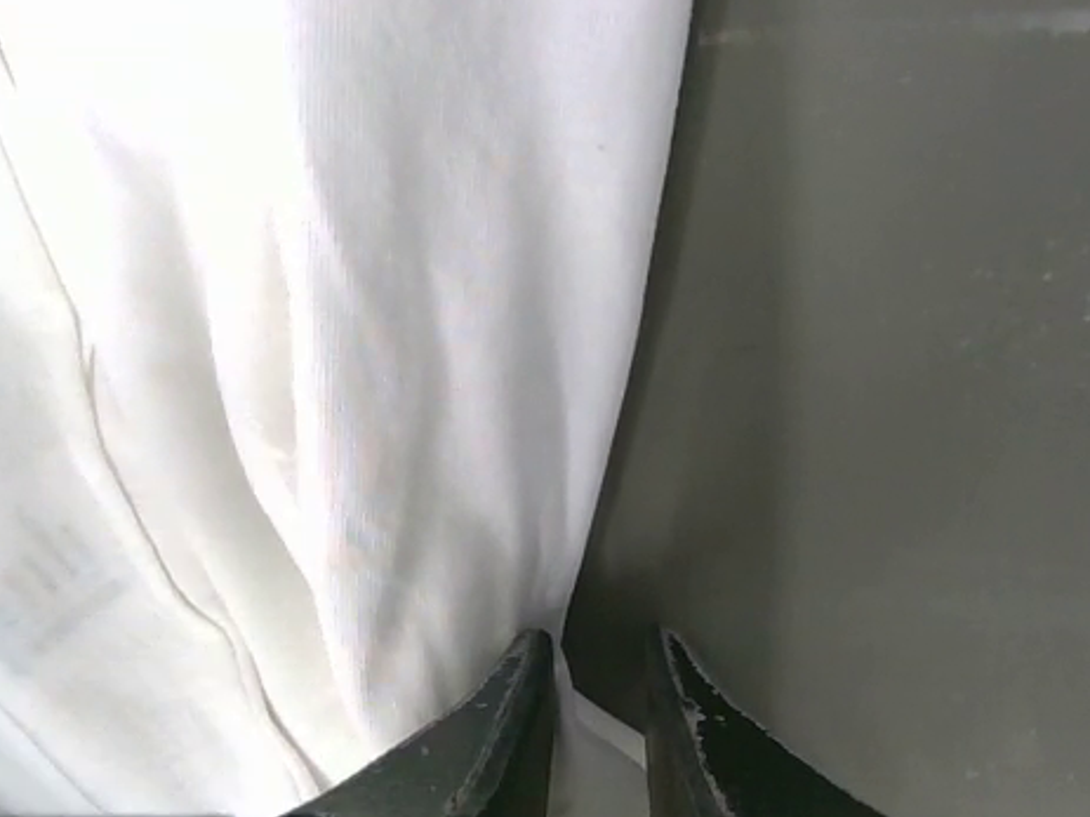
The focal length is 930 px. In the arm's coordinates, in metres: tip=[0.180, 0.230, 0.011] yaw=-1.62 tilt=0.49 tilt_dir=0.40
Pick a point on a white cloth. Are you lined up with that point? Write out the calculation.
White cloth: pixel (257, 241)
Going straight down, the gripper lands at: (603, 634)
Error right in the image ≈ -0.050 m
Error up in the image ≈ 0.062 m
Image right, in the arm's axes = (cos(yaw), sin(yaw)) = (cos(-1.62), sin(-1.62)) = (-0.049, -0.999)
Image up, in the arm's axes = (-sin(yaw), cos(yaw)) = (0.999, -0.049)
Move = error right · image right + error up · image up = -0.050 · (-0.049, -0.999) + 0.062 · (0.999, -0.049) = (0.064, 0.047) m
Goal = tip + move = (0.180, 0.230) + (0.064, 0.047) = (0.244, 0.277) m
Length of the move = √(0.064² + 0.047²) = 0.079 m
Lined up (within 0.02 m)? 0.079 ≥ 0.02, so no
